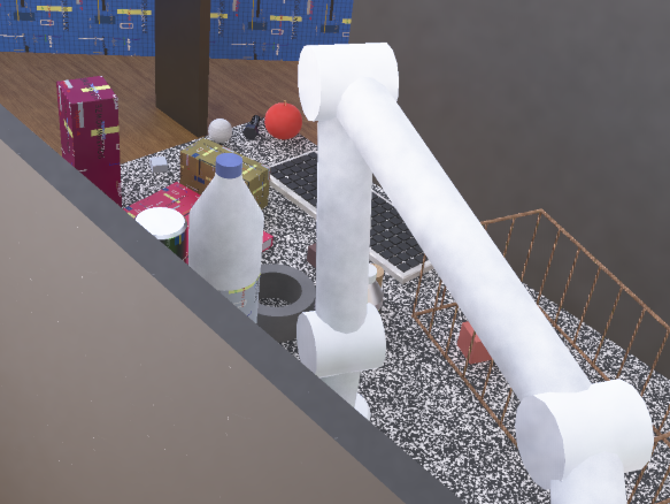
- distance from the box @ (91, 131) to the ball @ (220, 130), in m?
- Around 0.32 m, point to point.
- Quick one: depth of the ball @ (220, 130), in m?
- The ball @ (220, 130) sits about 1.66 m away.
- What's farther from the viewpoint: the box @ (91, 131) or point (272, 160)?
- Point (272, 160) sits farther back.
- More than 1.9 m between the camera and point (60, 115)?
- No
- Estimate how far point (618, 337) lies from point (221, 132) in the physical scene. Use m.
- roughly 0.78 m
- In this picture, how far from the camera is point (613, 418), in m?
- Around 0.73 m.
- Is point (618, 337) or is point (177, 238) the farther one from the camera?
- Looks like point (618, 337).
